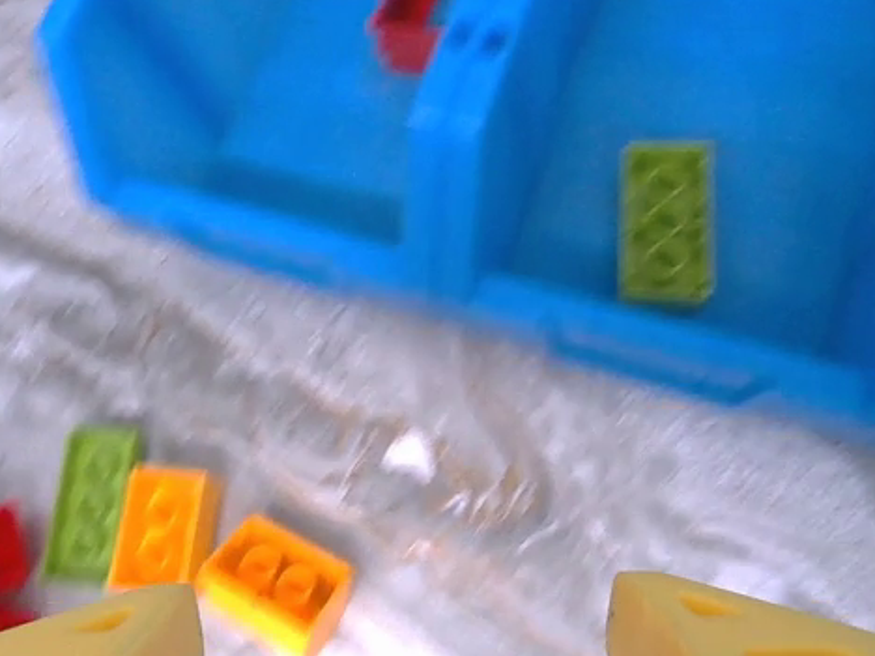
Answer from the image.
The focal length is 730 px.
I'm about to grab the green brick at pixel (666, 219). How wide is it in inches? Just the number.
1.3
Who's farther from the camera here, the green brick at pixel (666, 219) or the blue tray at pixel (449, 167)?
green brick
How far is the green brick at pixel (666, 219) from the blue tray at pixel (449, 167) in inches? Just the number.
4.2
